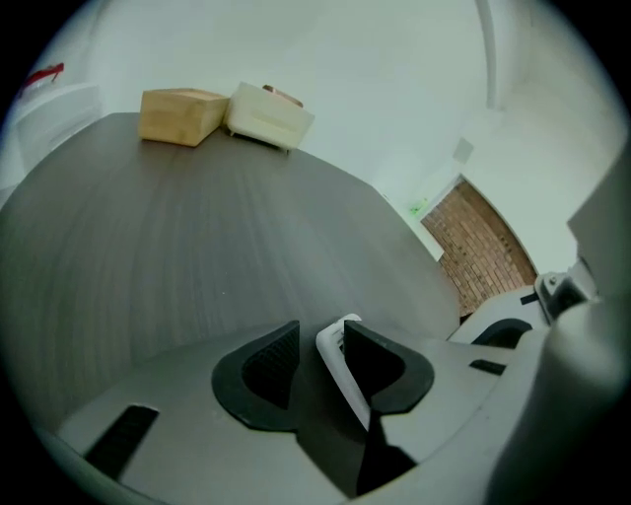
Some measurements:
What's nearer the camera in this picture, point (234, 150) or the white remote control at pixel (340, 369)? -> the white remote control at pixel (340, 369)
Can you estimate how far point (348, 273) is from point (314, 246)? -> about 57 mm
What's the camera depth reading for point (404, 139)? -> about 639 mm
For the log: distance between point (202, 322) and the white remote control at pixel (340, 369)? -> about 101 mm
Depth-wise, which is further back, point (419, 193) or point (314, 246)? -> point (419, 193)
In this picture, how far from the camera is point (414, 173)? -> about 939 mm
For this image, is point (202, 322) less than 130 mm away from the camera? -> yep
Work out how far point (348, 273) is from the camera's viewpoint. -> about 189 mm
